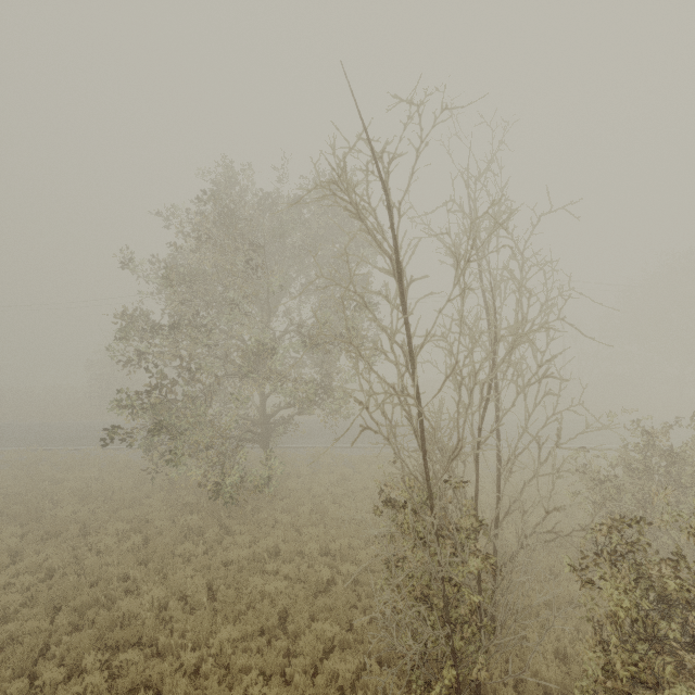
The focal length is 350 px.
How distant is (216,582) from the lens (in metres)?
9.98

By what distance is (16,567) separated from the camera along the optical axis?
34.0ft

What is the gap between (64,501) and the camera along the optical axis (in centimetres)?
1427

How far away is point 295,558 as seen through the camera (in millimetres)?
10859

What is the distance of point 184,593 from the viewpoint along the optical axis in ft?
31.2

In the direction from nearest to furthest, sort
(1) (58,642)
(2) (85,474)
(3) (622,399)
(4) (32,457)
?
(1) (58,642), (2) (85,474), (4) (32,457), (3) (622,399)

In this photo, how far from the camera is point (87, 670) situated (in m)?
7.10

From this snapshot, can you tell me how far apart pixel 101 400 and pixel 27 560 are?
89.8 ft

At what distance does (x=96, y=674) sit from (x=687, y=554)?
14.2m

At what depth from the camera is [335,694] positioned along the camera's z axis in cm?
652

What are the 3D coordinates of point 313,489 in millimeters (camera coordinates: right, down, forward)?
(-1528, 6331, 15523)

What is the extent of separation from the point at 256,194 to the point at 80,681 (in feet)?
46.1

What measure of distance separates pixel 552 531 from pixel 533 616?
12.4 feet

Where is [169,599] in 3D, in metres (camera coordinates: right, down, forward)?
(-4.77, 6.79, 9.34)

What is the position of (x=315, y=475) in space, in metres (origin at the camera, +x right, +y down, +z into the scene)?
(-1.55, 6.17, 16.80)

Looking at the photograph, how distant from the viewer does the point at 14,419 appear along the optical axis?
31.5m

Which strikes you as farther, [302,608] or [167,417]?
[167,417]

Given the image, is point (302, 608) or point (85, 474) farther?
point (85, 474)

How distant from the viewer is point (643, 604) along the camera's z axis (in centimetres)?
465

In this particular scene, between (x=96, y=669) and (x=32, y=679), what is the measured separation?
5.07 feet

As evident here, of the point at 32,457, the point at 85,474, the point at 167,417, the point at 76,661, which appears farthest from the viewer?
the point at 32,457

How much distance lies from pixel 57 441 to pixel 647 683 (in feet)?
99.9
